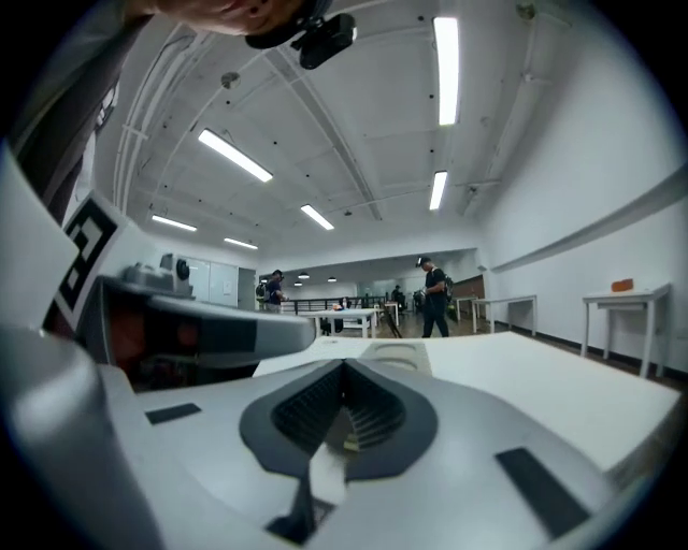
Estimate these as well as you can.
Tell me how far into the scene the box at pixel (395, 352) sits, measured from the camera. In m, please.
about 0.281 m
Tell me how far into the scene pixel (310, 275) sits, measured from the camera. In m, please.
about 5.834 m
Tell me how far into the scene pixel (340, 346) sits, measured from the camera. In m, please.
about 0.571 m
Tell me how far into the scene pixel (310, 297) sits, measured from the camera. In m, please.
about 5.764 m
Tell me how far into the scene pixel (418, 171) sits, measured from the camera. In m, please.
about 2.770 m
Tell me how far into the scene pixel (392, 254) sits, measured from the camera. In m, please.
about 4.479 m
